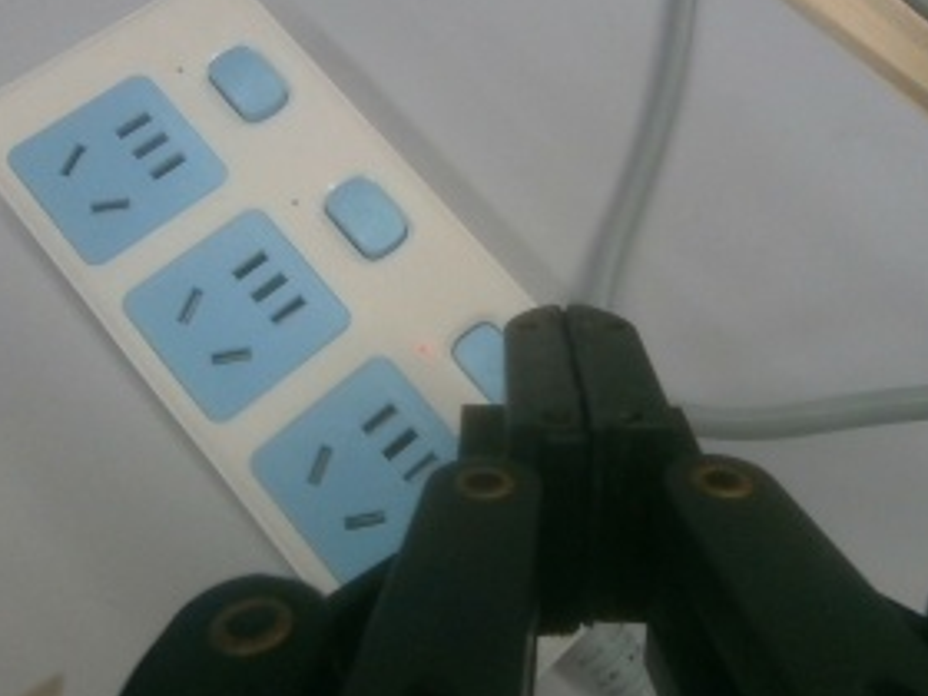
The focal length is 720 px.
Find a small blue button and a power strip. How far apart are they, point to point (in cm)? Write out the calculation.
Small blue button: pixel (243, 77), depth ≈ 16.2 cm
Power strip: pixel (293, 290), depth ≈ 15.0 cm
Difference across the image ≈ 5.1 cm
Depth difference = 16.2 − 15.0 = 1.2 cm
Straight-line distance = √(difference across the image² + depth difference²) = √(5.1² + 1.2²) = 5.2 cm
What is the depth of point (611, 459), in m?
0.082
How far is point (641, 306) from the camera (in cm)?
19.0
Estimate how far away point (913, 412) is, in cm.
18.9
